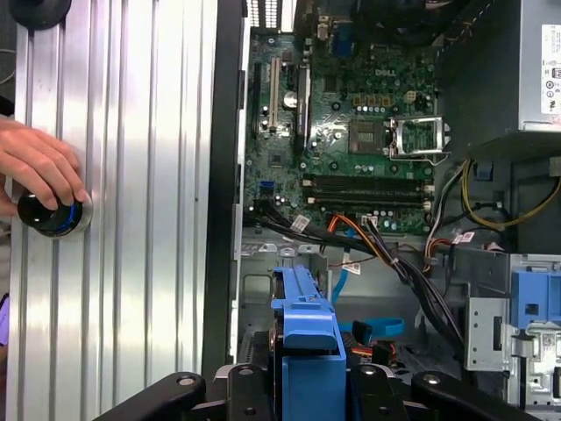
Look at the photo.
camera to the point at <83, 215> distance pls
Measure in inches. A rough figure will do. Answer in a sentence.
Seen from the camera, the point at <83, 215> lies at a depth of 17 inches.
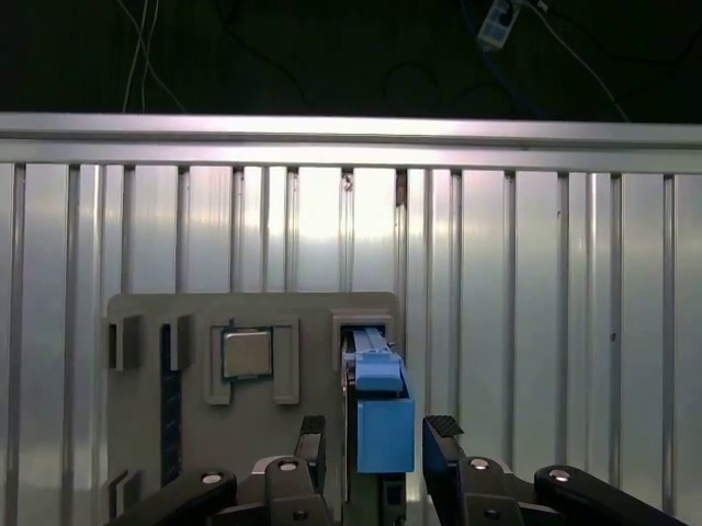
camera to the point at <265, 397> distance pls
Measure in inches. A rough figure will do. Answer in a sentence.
Seen from the camera, the point at <265, 397> lies at a depth of 12 inches.
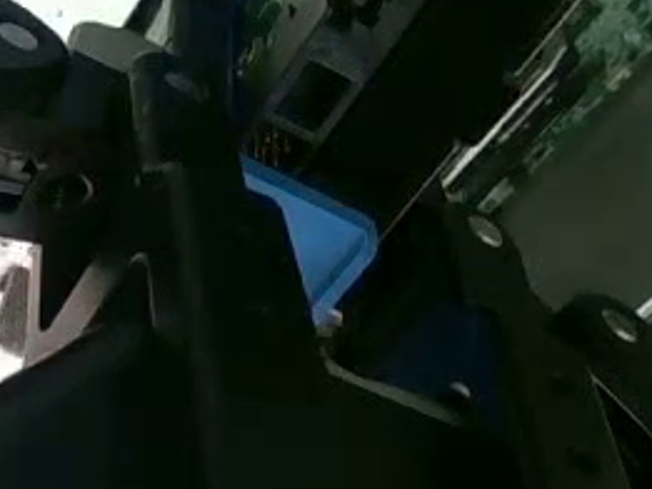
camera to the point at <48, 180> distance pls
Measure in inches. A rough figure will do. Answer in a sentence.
Seen from the camera, the point at <48, 180> lies at a depth of 4 inches.
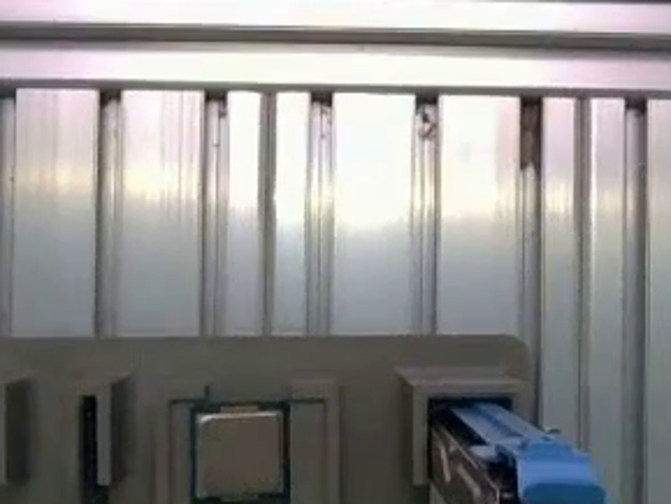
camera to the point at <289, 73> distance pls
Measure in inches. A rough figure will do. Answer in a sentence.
Seen from the camera, the point at <289, 73> lies at a depth of 14 inches.
